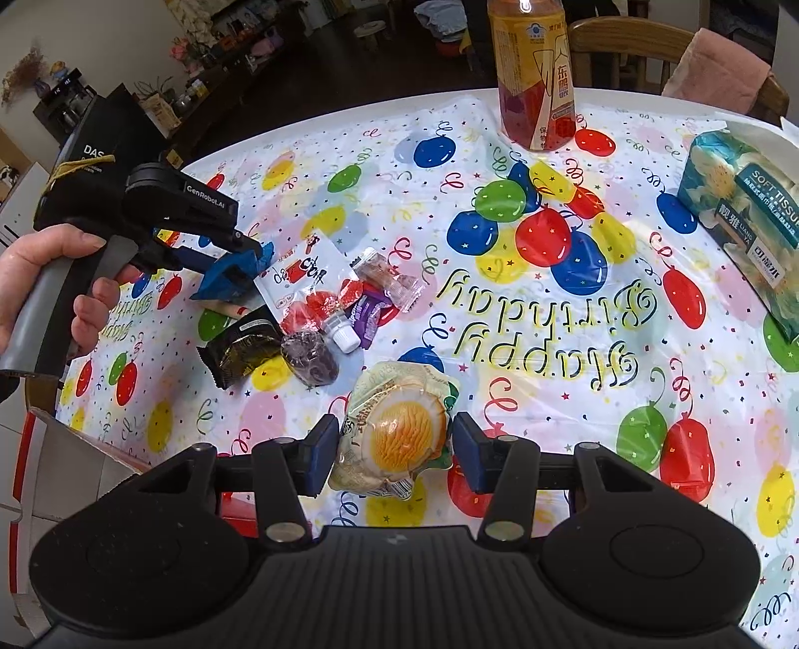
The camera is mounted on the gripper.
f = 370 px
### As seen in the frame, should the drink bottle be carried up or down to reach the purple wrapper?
Down.

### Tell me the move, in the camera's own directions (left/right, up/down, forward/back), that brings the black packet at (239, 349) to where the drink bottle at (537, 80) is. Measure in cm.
Right: 23 cm, up: 22 cm, back: 3 cm.

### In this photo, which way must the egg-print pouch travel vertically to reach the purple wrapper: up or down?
Up.

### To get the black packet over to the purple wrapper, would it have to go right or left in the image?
Right.

